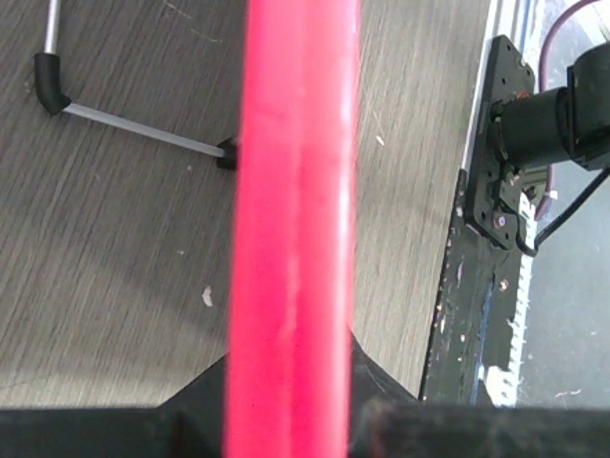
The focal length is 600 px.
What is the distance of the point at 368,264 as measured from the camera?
403 millimetres

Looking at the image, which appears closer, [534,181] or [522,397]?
[522,397]

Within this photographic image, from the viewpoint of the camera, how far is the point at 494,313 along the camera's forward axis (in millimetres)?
503

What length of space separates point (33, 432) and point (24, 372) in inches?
9.37

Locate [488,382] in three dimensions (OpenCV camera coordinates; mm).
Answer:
(150, 126, 485)

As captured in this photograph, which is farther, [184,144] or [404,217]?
[404,217]

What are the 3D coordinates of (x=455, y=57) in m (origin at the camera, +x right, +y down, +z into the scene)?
(0.130, -0.148, 0.517)

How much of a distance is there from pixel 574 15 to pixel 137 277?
0.653 m

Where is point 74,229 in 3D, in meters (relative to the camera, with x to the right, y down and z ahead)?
(-0.103, 0.000, 0.266)

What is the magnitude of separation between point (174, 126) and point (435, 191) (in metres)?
0.233

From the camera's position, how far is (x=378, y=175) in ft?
1.385

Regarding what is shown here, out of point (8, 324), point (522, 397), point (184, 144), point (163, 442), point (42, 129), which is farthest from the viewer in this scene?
point (522, 397)

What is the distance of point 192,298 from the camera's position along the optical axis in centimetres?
30.5

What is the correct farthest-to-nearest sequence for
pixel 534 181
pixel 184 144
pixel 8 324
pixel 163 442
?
pixel 534 181, pixel 184 144, pixel 8 324, pixel 163 442

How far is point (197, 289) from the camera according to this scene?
307 mm

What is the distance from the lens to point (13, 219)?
0.816 feet

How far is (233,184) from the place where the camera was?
0.332 meters

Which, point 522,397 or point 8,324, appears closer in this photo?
point 8,324

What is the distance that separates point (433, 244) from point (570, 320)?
0.803 ft

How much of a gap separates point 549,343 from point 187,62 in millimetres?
437

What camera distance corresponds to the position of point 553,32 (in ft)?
2.108

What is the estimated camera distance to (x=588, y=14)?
2.476ft

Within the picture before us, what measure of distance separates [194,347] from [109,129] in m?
0.115
